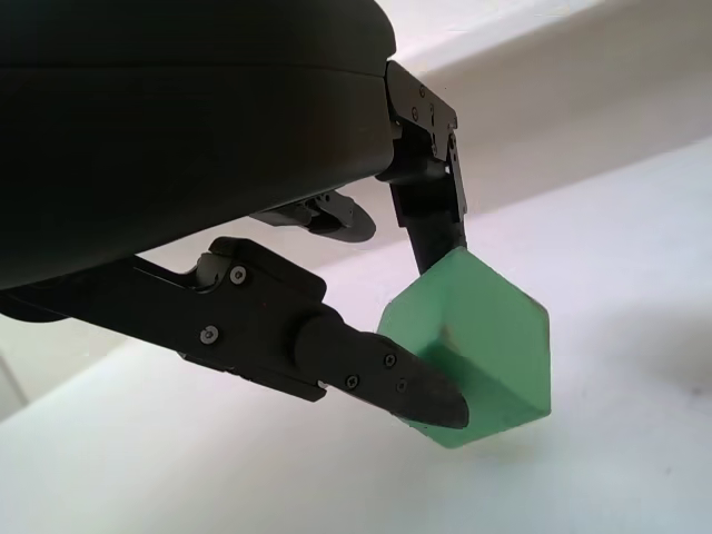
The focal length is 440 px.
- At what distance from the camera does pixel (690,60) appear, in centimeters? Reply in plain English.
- 44.1 cm, roughly.
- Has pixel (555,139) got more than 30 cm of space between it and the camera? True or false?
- True
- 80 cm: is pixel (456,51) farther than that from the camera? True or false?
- False
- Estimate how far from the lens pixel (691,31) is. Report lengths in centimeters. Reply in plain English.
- Roughly 43.4 cm.
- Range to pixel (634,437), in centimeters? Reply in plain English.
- 17.0 cm or so.
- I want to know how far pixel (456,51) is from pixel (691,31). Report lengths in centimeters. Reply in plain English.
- Just about 23.1 cm.
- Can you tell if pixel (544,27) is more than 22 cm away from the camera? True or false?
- True
